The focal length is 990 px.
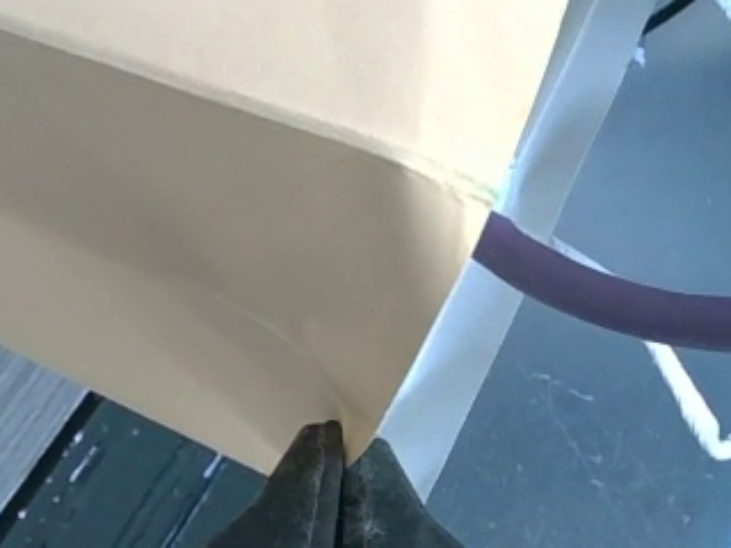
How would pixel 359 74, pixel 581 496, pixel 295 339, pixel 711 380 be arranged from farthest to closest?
pixel 711 380, pixel 581 496, pixel 295 339, pixel 359 74

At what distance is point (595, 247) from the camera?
56.8cm

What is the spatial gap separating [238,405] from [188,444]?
0.249 m

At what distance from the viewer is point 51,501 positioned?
352 mm

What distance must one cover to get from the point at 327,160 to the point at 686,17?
568 millimetres

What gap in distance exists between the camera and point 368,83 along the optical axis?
110 mm

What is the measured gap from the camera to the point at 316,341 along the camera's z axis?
134 millimetres

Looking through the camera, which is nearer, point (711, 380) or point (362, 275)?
point (362, 275)

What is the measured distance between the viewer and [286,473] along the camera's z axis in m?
0.115

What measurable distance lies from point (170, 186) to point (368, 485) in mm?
45

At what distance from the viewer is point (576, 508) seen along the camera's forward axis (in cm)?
56.3

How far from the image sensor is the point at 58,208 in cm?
13.8

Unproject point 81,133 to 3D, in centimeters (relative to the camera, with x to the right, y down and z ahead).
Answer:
(-3.6, -1.8, 12.4)

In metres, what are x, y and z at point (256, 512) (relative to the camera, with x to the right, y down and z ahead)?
(-0.011, 0.025, 0.101)

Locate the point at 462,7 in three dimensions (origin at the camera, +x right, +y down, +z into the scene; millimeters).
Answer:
(11, -30, 114)

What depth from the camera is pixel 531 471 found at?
0.534 meters

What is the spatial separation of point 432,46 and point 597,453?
49.7cm

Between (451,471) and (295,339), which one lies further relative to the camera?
(451,471)

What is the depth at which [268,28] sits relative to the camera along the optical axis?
11.1 cm

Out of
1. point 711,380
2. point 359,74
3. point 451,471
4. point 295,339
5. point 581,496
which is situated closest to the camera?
point 359,74

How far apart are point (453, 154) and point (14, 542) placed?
0.288 metres

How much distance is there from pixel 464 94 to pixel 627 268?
0.500 meters
